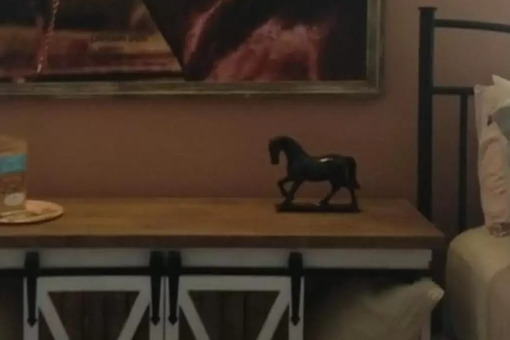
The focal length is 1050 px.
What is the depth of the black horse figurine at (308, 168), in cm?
249.8
